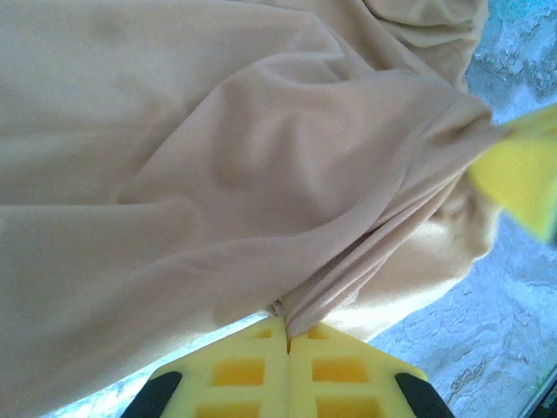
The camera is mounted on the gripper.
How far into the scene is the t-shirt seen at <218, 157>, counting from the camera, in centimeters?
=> 11.8 centimeters.
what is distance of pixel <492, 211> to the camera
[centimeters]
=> 12.5 centimeters.
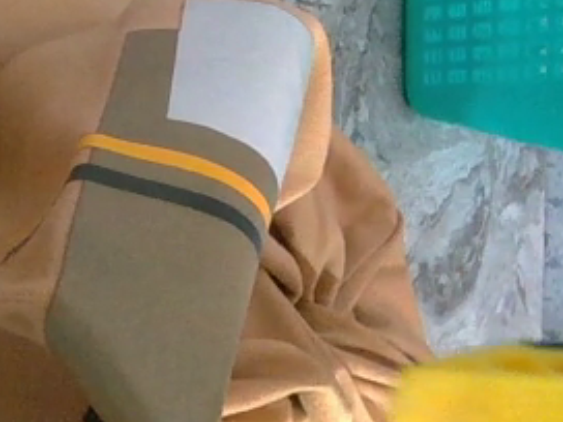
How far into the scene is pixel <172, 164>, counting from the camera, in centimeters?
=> 8.8 centimeters.
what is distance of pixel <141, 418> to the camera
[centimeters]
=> 7.5 centimeters.
